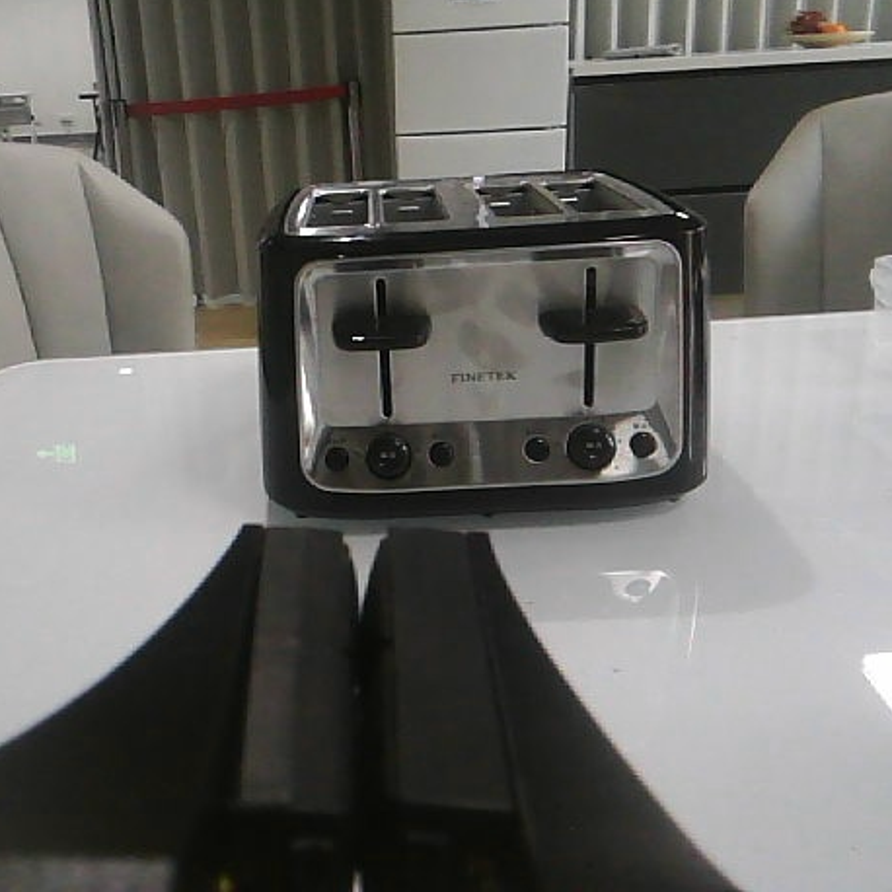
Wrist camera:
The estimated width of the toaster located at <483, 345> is 10 inches.
